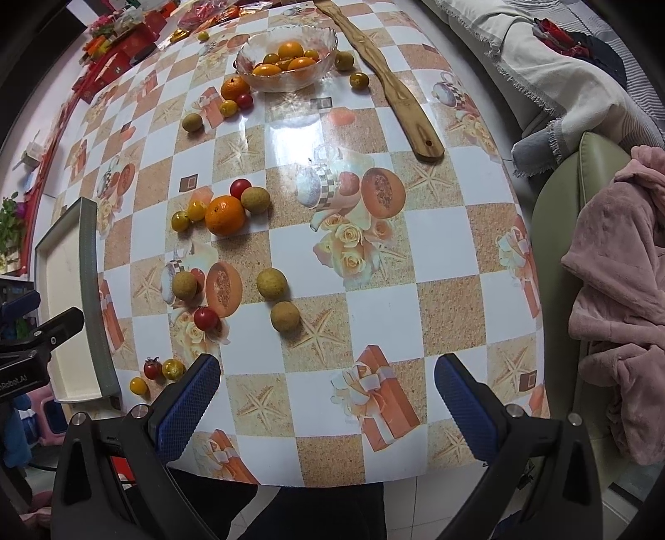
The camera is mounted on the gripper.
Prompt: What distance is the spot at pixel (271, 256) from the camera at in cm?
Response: 23.0

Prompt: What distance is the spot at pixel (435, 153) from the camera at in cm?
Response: 21.3

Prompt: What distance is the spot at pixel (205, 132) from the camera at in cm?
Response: 25.2

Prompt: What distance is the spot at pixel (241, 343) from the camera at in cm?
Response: 22.7

